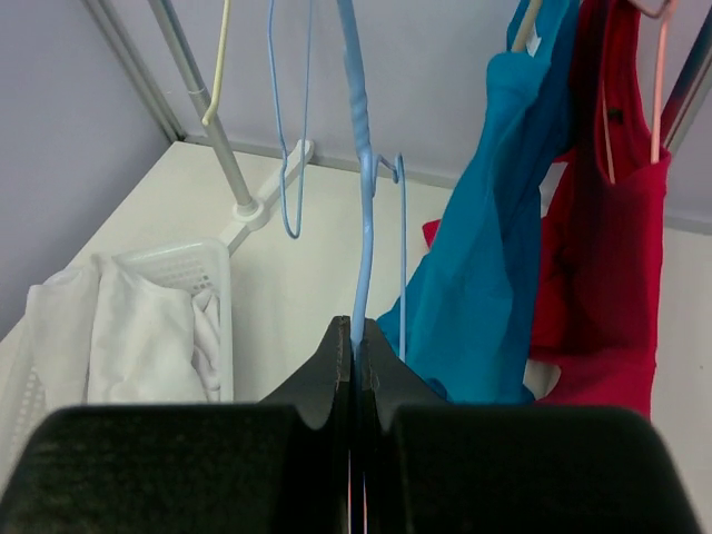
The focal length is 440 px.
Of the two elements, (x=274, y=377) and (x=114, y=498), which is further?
(x=274, y=377)

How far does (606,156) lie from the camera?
359 mm

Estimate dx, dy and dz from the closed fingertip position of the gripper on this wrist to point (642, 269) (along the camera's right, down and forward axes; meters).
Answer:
(0.179, -0.021, 0.122)

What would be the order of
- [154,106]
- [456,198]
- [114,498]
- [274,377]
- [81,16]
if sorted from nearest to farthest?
[114,498] → [456,198] → [274,377] → [81,16] → [154,106]

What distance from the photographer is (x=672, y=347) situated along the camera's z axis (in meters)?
0.534

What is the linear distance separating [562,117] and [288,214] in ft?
1.436

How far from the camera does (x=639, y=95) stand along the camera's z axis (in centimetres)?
33.1

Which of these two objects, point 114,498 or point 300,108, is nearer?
point 114,498

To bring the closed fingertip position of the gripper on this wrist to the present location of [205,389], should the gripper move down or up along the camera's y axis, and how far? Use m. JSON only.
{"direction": "down", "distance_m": 0.121}

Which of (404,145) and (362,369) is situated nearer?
(362,369)

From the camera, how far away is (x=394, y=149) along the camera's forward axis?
2.479 ft

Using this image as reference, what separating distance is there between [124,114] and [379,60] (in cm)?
50.8

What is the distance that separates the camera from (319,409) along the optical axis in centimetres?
7.4

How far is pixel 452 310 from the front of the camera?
0.289 m

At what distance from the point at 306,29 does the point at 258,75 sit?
13.8cm

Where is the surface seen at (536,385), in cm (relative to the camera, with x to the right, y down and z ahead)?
(21.5, 13.9, 52.9)

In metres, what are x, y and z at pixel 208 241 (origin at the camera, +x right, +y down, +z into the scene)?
(-0.205, -0.040, 0.587)

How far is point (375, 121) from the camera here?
2.360ft

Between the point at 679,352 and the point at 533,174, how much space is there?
283mm

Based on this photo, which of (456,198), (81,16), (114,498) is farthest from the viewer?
(81,16)

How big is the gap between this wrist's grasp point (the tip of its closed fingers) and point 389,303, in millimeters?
473

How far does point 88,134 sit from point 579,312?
81.9 centimetres

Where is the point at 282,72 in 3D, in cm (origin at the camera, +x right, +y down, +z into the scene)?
(-12.8, -32.4, 70.5)

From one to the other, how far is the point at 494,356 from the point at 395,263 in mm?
354

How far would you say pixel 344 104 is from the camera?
2.335 feet

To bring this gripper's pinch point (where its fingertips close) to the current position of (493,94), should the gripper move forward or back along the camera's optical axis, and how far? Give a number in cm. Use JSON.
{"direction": "forward", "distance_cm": 7.4}

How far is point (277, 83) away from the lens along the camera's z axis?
2.381ft
